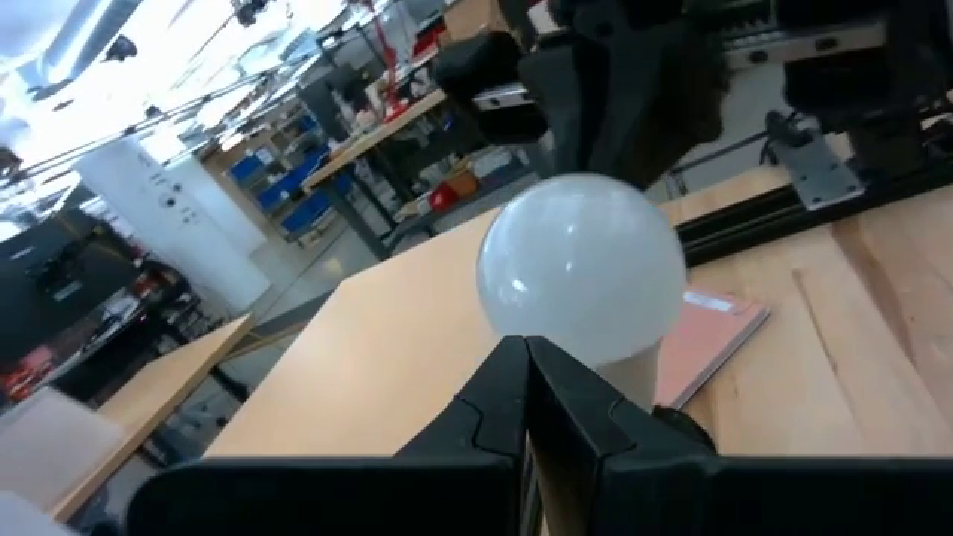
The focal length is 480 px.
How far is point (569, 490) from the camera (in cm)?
7.2
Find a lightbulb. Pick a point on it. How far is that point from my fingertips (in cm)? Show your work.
Where the fingertips would meet: pixel (525, 356), depth ≈ 11.0 cm
Lightbulb: pixel (581, 265), depth ≈ 12.1 cm
Forward = object depth - fingertip depth = 12.1 - 11.0 = 1.1 cm
Right of the fingertips ≈ 1.5 cm
Down from the fingertips ≈ -2.1 cm
Straight-line distance = √(forward² + right² + down²) = √(1.1² + 1.5² + (-2.1)²) = 2.8 cm
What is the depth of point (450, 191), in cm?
285.6
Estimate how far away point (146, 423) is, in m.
1.138
